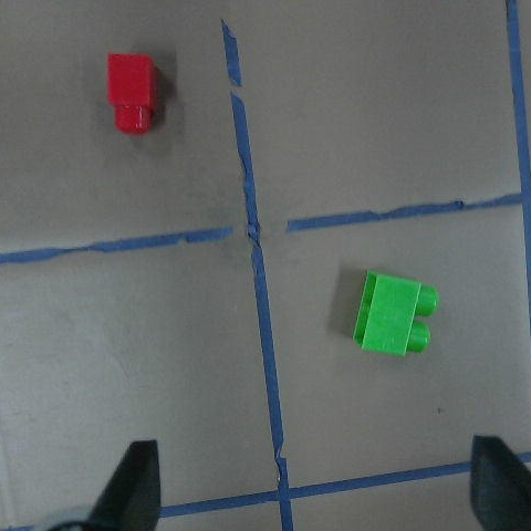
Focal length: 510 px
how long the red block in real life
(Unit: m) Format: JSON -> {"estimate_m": 0.057}
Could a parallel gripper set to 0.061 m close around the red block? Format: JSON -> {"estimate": true}
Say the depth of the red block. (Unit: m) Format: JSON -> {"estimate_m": 0.383}
